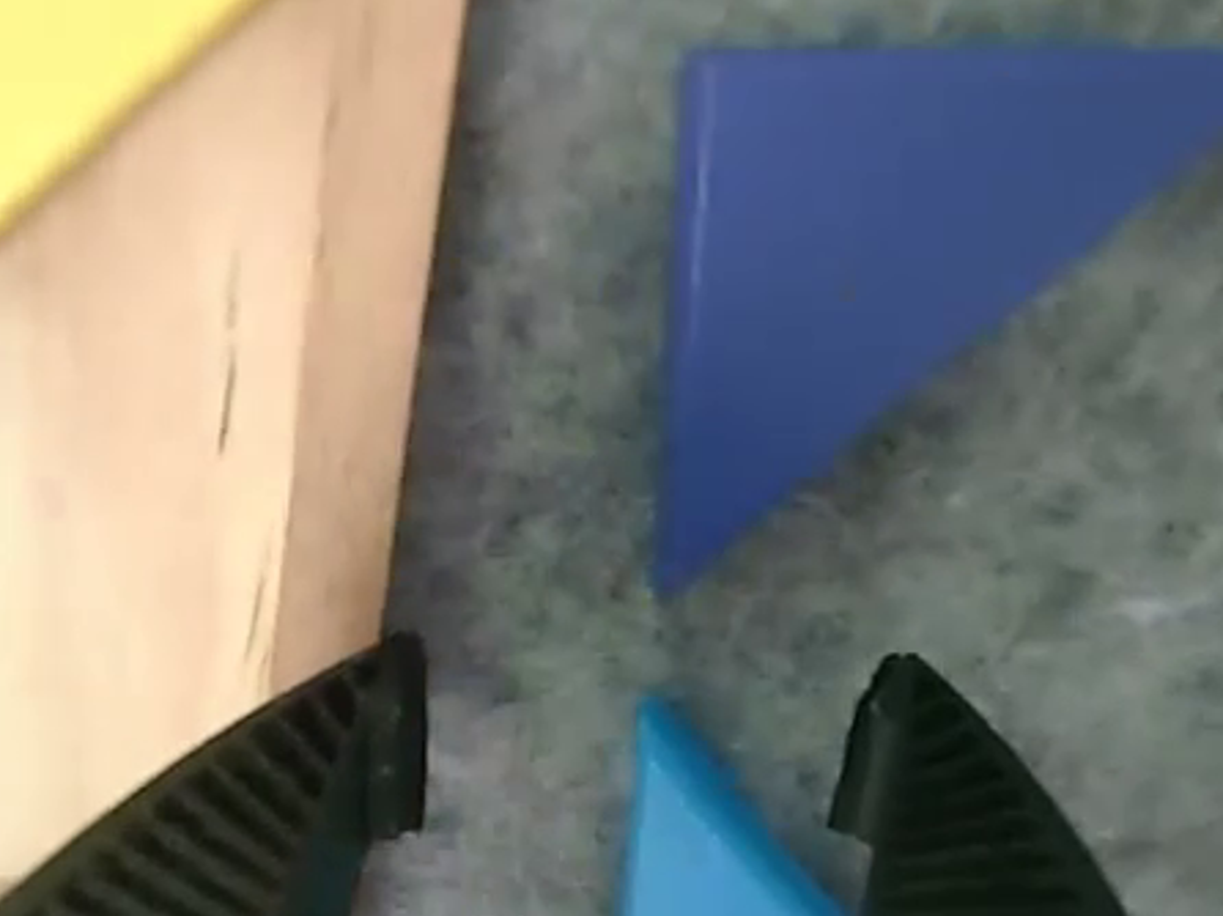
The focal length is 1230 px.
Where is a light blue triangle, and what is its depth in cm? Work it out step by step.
Location: (714, 903)
Edge pixels: (624, 867), (826, 888)
Size in pixels = √((826 − 624)² + (888 − 867)²) = 203 px
True size ≈ 2.3 cm
Depth = focal length × true size / size in pixels = 1230 × 2.3 / 203 = 13.9 cm
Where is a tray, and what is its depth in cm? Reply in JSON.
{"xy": [366, 231], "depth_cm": 11.5}
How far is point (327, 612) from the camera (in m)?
0.128
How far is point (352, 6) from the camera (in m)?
0.110
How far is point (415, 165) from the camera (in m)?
0.113
